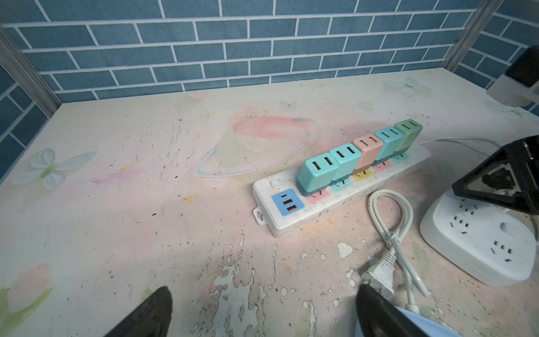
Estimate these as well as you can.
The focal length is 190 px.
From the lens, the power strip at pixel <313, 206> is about twenty-five centimetres away.
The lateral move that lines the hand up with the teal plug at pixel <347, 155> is eleven centimetres to the right.
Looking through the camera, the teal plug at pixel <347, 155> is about twenty-five centimetres away.
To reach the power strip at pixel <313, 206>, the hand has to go right.
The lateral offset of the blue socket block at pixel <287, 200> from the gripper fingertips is four centimetres to the right.
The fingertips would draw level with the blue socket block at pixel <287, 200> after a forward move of sixteen centimetres.
